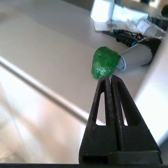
Prompt: Less than 410 mm between the lens and the point at (139, 103)?
A: Yes B: No
Response: A: Yes

Prompt: Need to know the nearer one: the point at (149, 46) or the glossy green bell pepper at (104, 61).
A: the point at (149, 46) B: the glossy green bell pepper at (104, 61)
Response: B: the glossy green bell pepper at (104, 61)

Prompt: How far are the point at (144, 112) and the glossy green bell pepper at (104, 61) from each other?
A: 647 mm B: 88 mm C: 332 mm D: 171 mm
Response: D: 171 mm

Prompt: What's the z-distance of the point at (108, 56) from the camera?
A: 396 mm B: 122 mm C: 220 mm
Response: A: 396 mm

